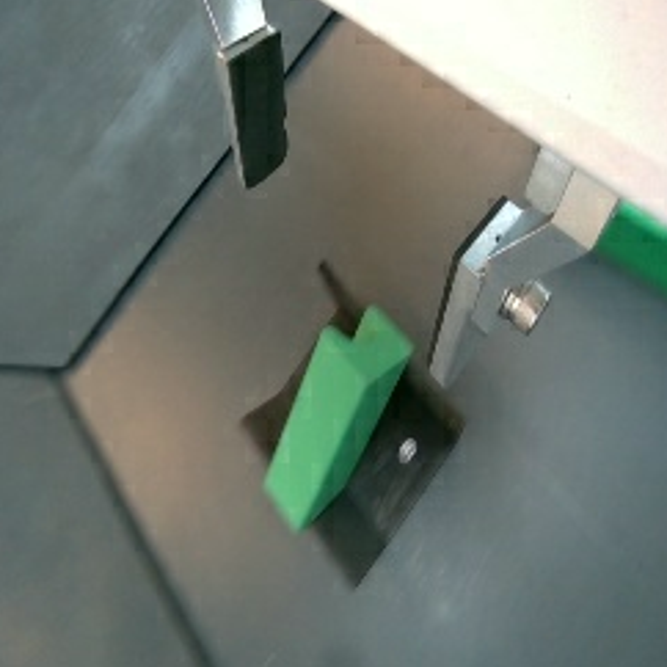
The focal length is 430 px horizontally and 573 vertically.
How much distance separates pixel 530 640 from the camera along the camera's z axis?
282 mm

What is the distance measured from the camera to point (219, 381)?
14.52 inches

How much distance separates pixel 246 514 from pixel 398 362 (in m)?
0.167

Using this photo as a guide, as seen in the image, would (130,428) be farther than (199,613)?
Yes

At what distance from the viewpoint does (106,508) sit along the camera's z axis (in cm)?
35.5

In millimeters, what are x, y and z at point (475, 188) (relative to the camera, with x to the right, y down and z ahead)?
(116, -89, 352)

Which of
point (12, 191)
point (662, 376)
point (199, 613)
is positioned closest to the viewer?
point (662, 376)

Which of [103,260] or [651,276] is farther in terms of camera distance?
[103,260]

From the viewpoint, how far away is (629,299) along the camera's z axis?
0.309 metres

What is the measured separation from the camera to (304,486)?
0.263 m

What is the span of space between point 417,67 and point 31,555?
436 mm

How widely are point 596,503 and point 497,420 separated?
7.3cm

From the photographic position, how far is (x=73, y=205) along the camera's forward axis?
1.235 ft

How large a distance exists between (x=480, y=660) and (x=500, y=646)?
0.57 inches

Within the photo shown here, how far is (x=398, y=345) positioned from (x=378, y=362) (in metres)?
0.028

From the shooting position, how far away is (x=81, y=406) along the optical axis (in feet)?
1.297

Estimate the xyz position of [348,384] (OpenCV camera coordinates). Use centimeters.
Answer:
(0.8, 2.0, 23.1)

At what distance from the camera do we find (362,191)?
374mm

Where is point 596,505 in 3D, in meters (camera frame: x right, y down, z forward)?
(0.176, 0.087, 0.289)

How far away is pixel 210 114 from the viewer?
396 millimetres

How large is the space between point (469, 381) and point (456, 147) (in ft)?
0.492

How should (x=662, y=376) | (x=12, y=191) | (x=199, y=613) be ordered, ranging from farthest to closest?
(x=12, y=191), (x=199, y=613), (x=662, y=376)

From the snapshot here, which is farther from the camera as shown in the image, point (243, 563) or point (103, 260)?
point (103, 260)
